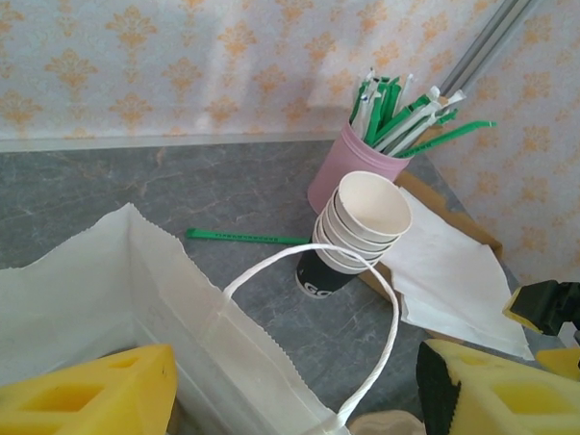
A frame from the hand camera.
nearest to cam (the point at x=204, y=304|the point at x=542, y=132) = the point at x=204, y=304
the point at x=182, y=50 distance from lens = 523 mm
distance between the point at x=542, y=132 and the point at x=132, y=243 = 734 mm
